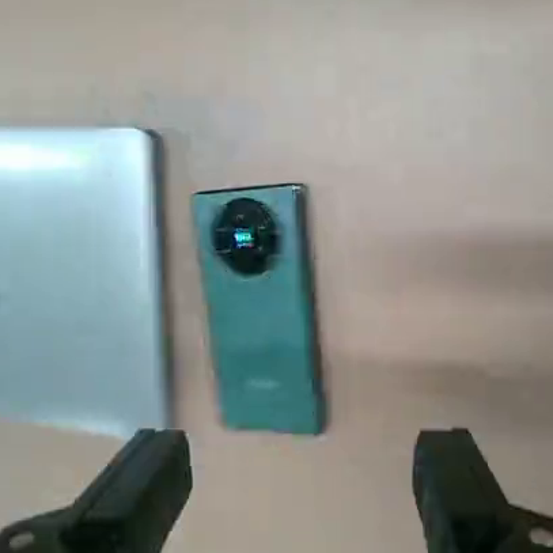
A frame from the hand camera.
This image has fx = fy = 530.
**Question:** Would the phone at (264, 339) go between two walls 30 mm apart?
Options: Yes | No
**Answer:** No

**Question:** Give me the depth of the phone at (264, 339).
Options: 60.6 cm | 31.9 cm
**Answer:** 31.9 cm

